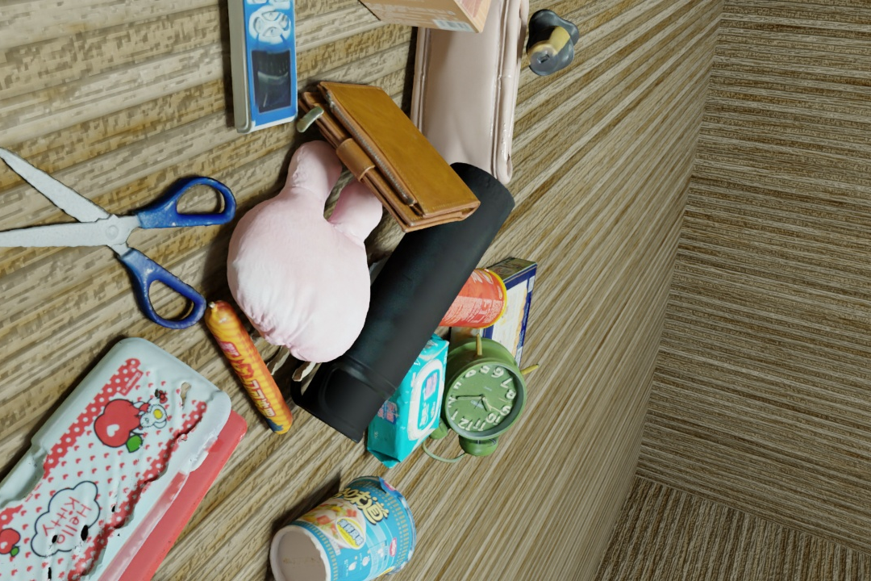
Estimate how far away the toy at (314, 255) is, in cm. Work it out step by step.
Opposite edges: (307, 142), (307, 362)
Physical size parallel to the image plane ≈ 16.1 cm
Size in pixels = 362 - 142 = 220 px
Focal length ≈ 740 px
Distance = focal length × physical size / size in pixels = 740 × 16.1 / 220 = 54.2 cm
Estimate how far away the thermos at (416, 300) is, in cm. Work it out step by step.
Opposite edges: (492, 175), (317, 419)
Physical size parallel to the image plane ≈ 25.2 cm
Size in pixels = √((492 - 317)² + (419 - 175)²) = 300 px
Distance = focal length × physical size / size in pixels = 740 × 25.2 / 300 = 62.2 cm
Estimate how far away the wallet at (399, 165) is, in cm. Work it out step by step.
Opposite edges: (318, 82), (463, 220)
Physical size parallel to the image plane ≈ 15.1 cm
Size in pixels = √((463 - 318)² + (220 - 82)²) = 200 px
Distance = focal length × physical size / size in pixels = 740 × 15.1 / 200 = 55.9 cm
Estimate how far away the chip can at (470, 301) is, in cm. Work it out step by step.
Opposite edges: (371, 281), (506, 293)
Physical size parallel to the image plane ≈ 14.0 cm
Size in pixels = √((506 - 371)² + (293 - 281)²) = 136 px
Distance = focal length × physical size / size in pixels = 740 × 14.0 / 136 = 76.2 cm
